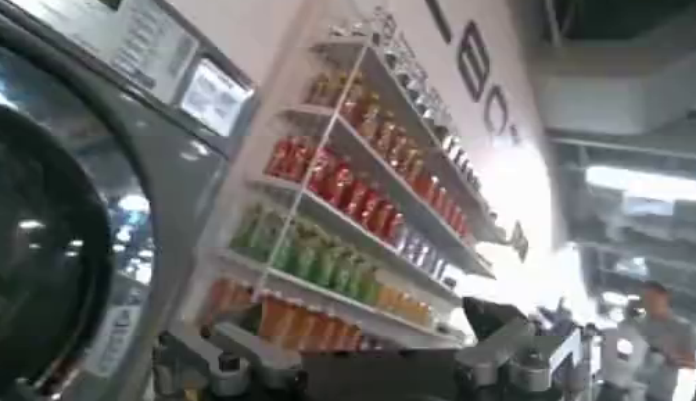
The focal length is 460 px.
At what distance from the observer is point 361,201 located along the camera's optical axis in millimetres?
2107

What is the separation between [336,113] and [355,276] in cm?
84.7

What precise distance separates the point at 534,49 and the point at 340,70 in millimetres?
3342

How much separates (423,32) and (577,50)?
237.2 centimetres

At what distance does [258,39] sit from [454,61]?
6.010ft

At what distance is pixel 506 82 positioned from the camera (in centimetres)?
415.7

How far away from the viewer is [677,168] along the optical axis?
570.8 centimetres

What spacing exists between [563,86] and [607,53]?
0.468 m

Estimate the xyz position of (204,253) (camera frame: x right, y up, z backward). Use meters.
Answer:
(-0.554, -0.202, -1.763)

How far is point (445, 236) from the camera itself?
3.124 meters

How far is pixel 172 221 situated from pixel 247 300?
106.8 cm

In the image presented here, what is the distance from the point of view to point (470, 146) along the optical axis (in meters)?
3.855

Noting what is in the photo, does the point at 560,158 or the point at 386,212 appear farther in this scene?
the point at 560,158

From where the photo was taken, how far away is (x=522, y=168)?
16.799 ft

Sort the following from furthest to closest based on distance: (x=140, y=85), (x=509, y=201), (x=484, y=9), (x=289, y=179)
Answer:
(x=509, y=201) → (x=484, y=9) → (x=289, y=179) → (x=140, y=85)

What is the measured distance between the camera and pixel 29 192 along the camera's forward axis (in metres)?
0.557

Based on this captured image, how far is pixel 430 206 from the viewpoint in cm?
263.8

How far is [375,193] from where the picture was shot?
2198mm

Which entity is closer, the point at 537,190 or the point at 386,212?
the point at 386,212

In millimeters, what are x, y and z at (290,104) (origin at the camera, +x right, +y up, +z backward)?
(-241, 399, -1917)

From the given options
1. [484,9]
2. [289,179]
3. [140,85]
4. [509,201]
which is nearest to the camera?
[140,85]

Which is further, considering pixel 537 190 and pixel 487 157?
pixel 537 190

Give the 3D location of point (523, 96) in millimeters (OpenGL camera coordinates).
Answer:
(1755, 1041, -4599)
